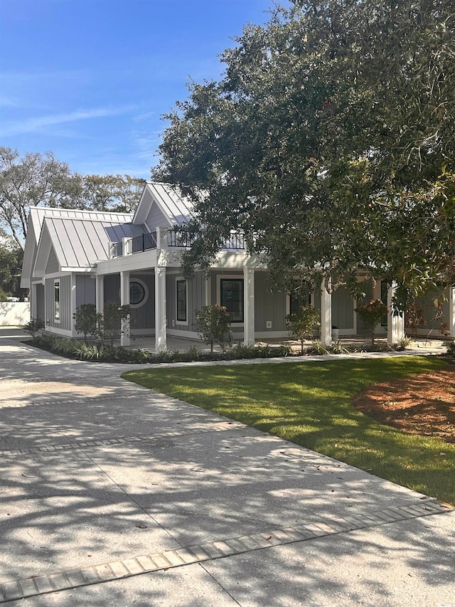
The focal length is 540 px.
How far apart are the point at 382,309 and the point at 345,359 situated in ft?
8.87

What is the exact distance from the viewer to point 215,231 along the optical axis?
12.7 m

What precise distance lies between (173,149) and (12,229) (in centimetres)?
3500

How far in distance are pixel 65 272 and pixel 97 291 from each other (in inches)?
61.4

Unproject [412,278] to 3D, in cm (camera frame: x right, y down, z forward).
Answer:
(216, -29, 628)

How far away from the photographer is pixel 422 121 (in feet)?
22.9

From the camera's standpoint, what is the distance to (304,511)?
13.8 ft

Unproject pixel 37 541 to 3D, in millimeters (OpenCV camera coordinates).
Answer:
(-1282, 1605, 3637)

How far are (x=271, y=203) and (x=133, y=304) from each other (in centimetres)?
1140

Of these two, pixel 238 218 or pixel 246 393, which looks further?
pixel 238 218

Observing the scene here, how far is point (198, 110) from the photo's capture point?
14094 millimetres

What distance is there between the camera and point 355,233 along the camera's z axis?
673 cm

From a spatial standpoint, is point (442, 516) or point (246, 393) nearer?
point (442, 516)

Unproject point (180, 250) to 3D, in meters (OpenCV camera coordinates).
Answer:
(-1.30, -1.47, 14.88)

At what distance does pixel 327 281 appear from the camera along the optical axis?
40.0 ft

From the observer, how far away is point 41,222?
25.6 metres

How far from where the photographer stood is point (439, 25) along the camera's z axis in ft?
22.0

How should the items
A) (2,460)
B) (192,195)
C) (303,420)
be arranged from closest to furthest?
(2,460)
(303,420)
(192,195)

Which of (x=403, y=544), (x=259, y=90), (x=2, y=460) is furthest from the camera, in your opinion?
(x=259, y=90)

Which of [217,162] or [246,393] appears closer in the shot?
[246,393]

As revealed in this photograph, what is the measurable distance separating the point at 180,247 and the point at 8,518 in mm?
11825

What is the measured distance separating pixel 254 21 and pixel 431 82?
22.5 feet

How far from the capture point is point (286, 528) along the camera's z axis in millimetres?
3859
